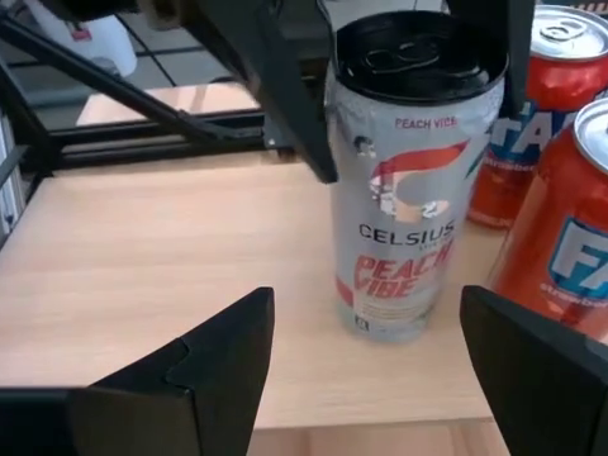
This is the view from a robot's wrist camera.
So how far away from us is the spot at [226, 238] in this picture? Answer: 0.291 metres
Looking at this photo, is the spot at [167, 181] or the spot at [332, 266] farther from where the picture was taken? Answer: the spot at [167, 181]
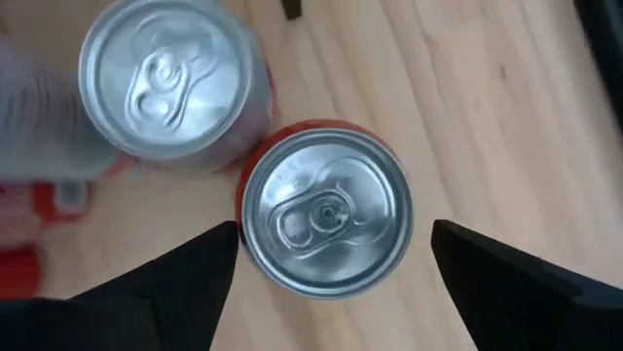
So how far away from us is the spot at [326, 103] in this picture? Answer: 0.221 metres
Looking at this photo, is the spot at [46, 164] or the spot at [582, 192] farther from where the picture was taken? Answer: the spot at [582, 192]
